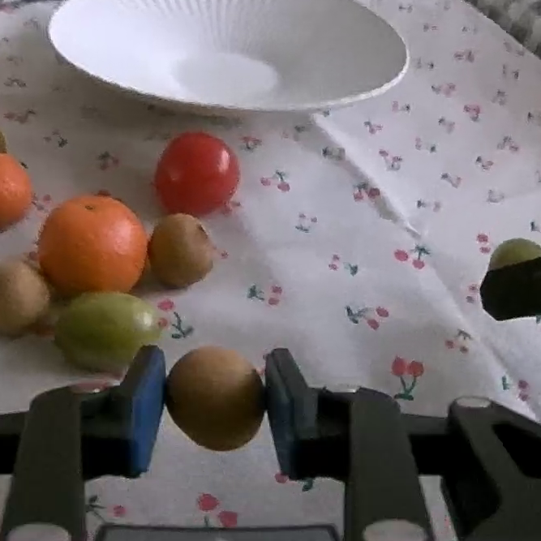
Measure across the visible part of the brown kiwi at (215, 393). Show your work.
True span ≈ 2.4 cm
Endpoints: (215, 346), (215, 451)
Span in the image = 451 - 346 = 105 px
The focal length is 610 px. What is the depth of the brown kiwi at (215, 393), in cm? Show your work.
Depth = focal length × true span / span in the image = 610 × 2.4 / 105 = 13.9 cm
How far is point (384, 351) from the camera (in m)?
0.219
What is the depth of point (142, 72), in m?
0.361
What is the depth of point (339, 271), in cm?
25.3
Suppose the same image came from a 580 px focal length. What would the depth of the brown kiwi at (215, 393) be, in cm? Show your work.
Depth = focal length × true span / span in the image = 580 × 2.4 / 105 = 13.3 cm
